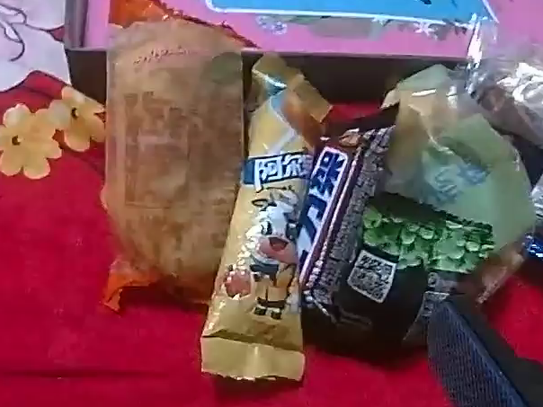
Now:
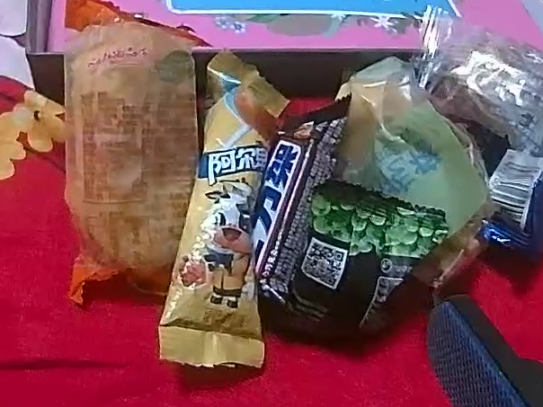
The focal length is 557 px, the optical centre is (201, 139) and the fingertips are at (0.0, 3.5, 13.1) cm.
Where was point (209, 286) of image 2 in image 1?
[254, 297]
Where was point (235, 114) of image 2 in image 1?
[282, 119]
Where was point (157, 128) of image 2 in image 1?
[204, 132]
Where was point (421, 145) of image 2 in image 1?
[470, 158]
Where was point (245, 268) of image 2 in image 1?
[290, 279]
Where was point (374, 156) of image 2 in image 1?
[421, 167]
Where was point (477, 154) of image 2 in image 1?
[523, 167]
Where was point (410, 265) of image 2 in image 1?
[456, 280]
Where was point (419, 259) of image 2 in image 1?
[465, 274]
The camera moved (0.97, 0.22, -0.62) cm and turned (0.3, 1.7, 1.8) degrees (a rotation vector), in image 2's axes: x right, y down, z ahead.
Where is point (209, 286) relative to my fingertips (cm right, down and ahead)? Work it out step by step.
Match in image 1: (254, 297)
Lens distortion: small
Corrected for the turn = (254, 297) rotated by (-0.3, -1.7, -1.8) degrees = (242, 298)
Disparity in x = 242 - 209 = 33 px
Pixels from centre = 242 - 201 = 41 px
Depth = (focal length * move right - pixels from centre * move ahead) / disparity = (557 * 0.97 - 41 * (-0.62)) / 33 = (540.29 - (-25.42)) / 33 = 565.71 / 33 = 17.1 cm
Right of the camera = (x - centre x) * depth / focal length = (209 - 201) * 17.1 / 557 = 0.2 cm
Down from the camera = (y - centre y) * depth / focal length = (286 - 139) * 17.1 / 557 = 4.5 cm
From the fingertips = (right, down, depth) - fingertips = (0.2, 4.5, 17.1) - (0.0, 3.5, 13.1) = (0.2, 1.0, 4.0) cm
Would closing now pinch that exact spot? no
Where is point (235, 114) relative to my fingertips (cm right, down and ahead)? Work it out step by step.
Match in image 1: (282, 119)
Lens distortion: small
Corrected for the turn = (282, 119) rotated by (-0.3, -1.7, -1.8) degrees = (265, 120)
Disparity in x = 265 - 235 = 30 px
Pixels from centre = 265 - 201 = 64 px
Depth = (focal length * move right - pixels from centre * move ahead) / disparity = (557 * 0.97 - 64 * (-0.62)) / 30 = (540.29 - (-39.68)) / 30 = 579.97 / 30 = 19.3 cm
Right of the camera = (x - centre x) * depth / focal length = (235 - 201) * 19.3 / 557 = 1.2 cm
Down from the camera = (y - centre y) * depth / focal length = (114 - 139) * 19.3 / 557 = -0.9 cm
From the fingertips = (right, down, depth) - fingertips = (1.2, -0.9, 19.3) - (0.0, 3.5, 13.1) = (1.2, -4.4, 6.2) cm
Would closing now pinch that exact spot? no
